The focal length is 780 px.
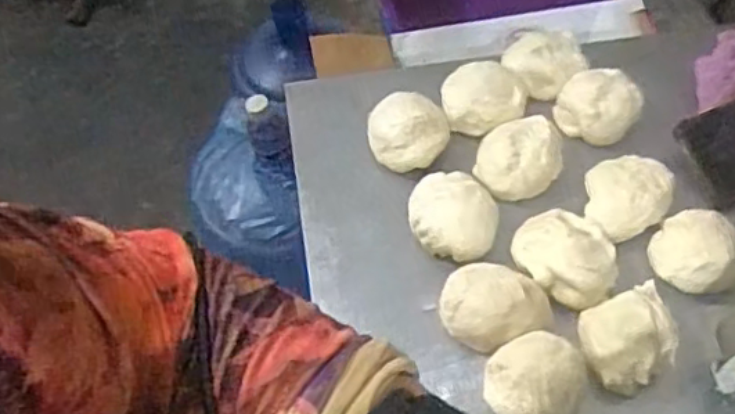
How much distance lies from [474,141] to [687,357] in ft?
0.819

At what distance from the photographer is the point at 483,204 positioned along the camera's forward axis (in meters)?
0.601

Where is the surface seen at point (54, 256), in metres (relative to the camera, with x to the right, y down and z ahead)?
(-0.113, 0.018, 0.299)

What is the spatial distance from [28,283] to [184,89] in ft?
5.213

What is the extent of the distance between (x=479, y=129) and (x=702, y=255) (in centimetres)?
21.3

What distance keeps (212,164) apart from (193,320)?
32.98 inches

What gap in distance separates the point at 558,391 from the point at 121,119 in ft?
5.186

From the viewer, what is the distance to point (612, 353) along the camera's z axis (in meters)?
0.524

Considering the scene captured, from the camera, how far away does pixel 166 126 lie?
1880 mm

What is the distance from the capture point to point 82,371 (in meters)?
0.281

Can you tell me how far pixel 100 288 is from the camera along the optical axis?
30.4 centimetres

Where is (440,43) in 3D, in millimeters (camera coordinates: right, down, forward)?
(94, -208, 994)

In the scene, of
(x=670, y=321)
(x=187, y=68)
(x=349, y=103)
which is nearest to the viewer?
(x=670, y=321)

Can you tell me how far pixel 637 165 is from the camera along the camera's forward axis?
60.8cm

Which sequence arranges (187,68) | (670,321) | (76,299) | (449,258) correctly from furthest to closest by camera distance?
(187,68) → (449,258) → (670,321) → (76,299)

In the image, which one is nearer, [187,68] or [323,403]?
[323,403]

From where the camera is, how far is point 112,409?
0.300 meters

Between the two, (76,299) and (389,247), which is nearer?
(76,299)

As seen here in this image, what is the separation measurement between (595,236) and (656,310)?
7.7 centimetres

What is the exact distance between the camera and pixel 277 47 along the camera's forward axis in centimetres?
125.2

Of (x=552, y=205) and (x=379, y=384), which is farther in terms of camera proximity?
(x=552, y=205)

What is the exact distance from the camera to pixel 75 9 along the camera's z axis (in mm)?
1797

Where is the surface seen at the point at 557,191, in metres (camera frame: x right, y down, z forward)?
(0.155, -0.012, 0.627)
